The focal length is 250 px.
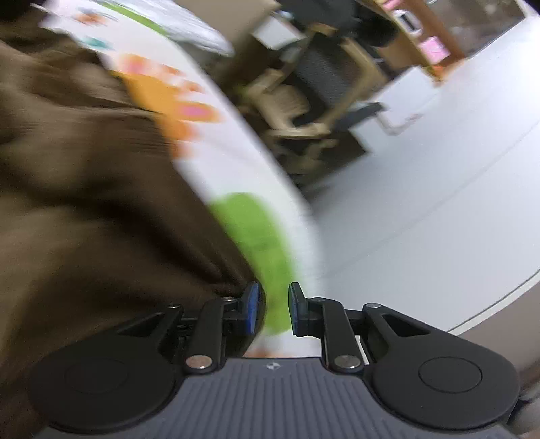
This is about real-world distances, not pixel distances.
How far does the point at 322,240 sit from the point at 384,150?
2.000 feet

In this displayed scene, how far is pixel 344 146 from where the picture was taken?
138.7 cm

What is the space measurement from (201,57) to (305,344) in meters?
1.12

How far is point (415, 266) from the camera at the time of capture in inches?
21.50

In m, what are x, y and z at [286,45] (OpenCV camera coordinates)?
(0.065, -0.913, 0.998)

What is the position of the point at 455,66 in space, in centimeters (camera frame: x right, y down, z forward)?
(122.7, -111.0, 108.3)

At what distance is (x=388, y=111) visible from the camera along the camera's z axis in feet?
4.02

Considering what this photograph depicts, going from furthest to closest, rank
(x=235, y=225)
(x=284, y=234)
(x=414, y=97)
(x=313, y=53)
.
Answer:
(x=414, y=97) > (x=313, y=53) > (x=284, y=234) > (x=235, y=225)

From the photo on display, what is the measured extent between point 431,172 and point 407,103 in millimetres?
734

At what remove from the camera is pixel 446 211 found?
0.56m

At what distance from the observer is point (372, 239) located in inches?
30.53

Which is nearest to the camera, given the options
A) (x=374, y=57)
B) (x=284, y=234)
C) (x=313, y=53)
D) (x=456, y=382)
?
(x=456, y=382)

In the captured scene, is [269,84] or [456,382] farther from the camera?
[269,84]

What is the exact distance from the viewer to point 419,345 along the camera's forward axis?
60 millimetres

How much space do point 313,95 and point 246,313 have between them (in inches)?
46.66

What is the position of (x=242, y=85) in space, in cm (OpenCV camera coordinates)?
(-18.7, -88.5, 134.7)

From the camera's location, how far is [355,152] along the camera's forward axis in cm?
136.4

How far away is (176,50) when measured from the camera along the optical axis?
14.96 inches

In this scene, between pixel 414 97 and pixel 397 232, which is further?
pixel 414 97

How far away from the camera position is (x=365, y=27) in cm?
70.1

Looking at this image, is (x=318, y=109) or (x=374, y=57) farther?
(x=374, y=57)

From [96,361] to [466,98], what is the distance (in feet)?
4.43

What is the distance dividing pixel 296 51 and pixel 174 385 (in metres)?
1.32
